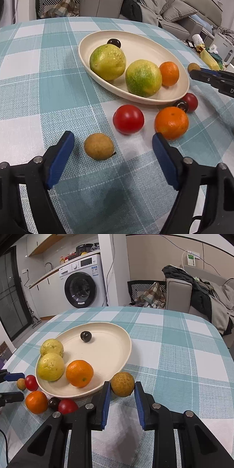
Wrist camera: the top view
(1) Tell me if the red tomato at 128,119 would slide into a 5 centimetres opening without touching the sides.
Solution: yes
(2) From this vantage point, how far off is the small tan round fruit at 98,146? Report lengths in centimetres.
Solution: about 10.3 centimetres
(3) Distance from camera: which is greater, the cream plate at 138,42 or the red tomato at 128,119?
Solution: the cream plate
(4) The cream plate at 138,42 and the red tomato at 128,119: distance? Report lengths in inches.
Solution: about 8.5 inches
